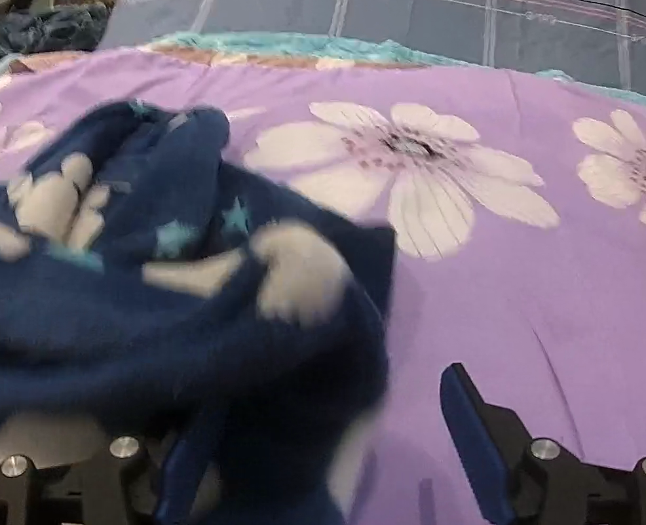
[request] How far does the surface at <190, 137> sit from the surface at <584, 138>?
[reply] 41.6cm.
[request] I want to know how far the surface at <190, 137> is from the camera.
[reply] 25.6cm.
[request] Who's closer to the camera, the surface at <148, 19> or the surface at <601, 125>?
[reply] The surface at <601, 125>.
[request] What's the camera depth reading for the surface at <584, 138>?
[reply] 38.1cm.
